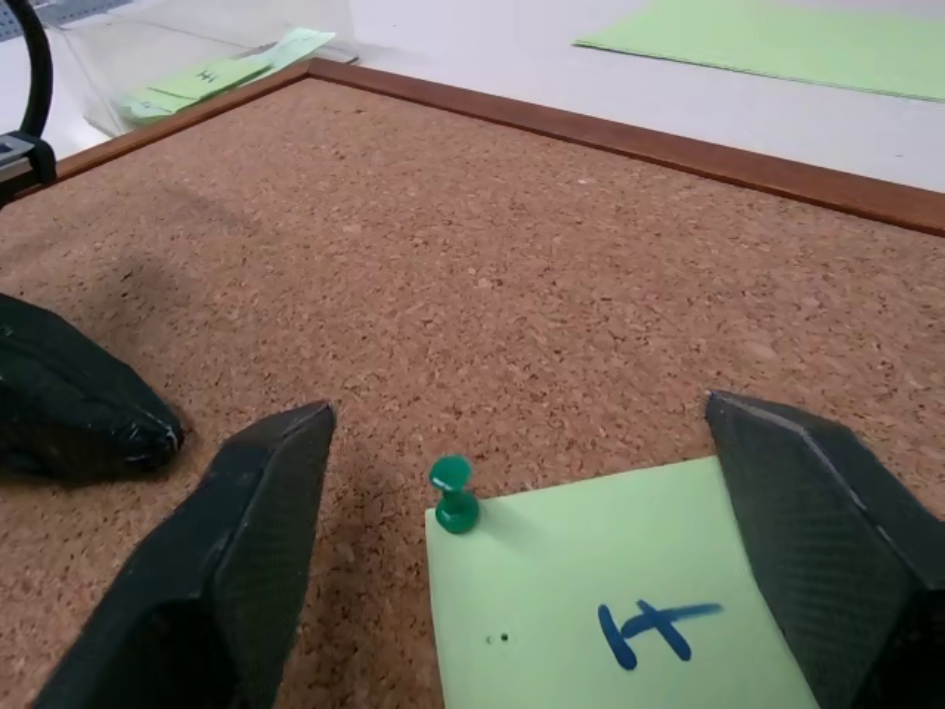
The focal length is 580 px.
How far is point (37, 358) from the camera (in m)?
0.109
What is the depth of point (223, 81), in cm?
30.5
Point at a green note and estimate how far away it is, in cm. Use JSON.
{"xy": [620, 606], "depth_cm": 8.9}
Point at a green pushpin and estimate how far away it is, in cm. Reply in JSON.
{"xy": [452, 495], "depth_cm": 9.8}
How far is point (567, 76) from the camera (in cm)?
26.7
